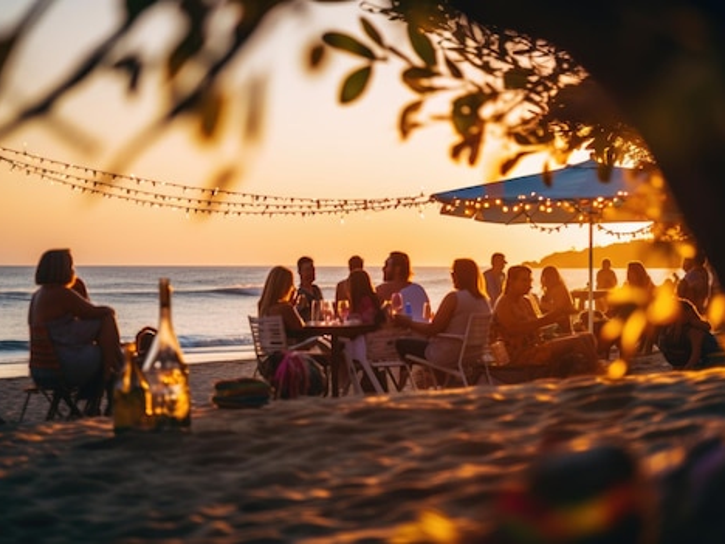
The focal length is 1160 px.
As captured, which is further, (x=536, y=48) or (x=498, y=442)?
(x=536, y=48)

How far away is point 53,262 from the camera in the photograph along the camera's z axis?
8.61 m

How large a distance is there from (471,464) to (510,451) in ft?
0.74

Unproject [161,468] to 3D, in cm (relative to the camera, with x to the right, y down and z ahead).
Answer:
(-83, 82, 486)

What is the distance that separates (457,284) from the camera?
391 inches

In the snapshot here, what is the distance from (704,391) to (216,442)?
227 cm

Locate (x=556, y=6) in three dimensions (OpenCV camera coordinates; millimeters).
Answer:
(365, -497, 2176)

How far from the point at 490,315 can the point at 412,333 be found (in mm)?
1109

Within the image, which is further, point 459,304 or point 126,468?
point 459,304

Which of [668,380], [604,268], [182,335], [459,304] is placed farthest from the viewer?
[182,335]

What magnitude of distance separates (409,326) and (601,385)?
4.16m

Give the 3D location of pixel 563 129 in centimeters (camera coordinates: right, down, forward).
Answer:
(132, -94, 765)

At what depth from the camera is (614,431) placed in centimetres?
473

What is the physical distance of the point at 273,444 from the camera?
5210 mm

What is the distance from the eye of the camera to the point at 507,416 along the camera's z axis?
544cm

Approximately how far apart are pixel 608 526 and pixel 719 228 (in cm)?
81

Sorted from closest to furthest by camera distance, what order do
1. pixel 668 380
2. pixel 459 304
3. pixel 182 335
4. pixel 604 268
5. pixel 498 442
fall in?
pixel 498 442 < pixel 668 380 < pixel 459 304 < pixel 604 268 < pixel 182 335

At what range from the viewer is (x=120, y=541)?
12.3 feet

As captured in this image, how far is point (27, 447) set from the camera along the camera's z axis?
560cm

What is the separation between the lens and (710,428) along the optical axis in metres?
4.29

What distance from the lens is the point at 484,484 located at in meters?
4.04

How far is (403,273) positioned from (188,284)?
196ft
